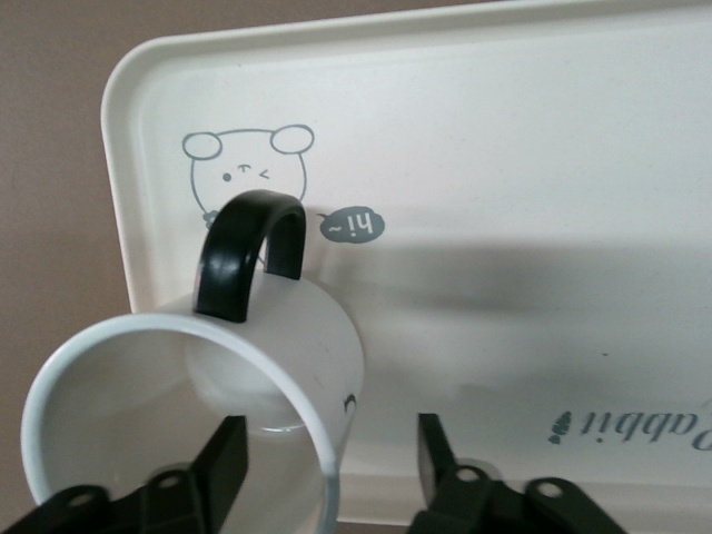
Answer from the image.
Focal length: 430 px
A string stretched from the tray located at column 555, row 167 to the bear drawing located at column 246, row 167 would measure 12.9 cm.
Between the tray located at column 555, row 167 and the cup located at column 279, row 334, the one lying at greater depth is the tray.
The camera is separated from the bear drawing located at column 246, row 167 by 18.8 cm.
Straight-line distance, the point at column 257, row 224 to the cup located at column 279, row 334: 3.3 cm.
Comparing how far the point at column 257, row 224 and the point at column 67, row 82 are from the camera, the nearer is the point at column 257, row 224.
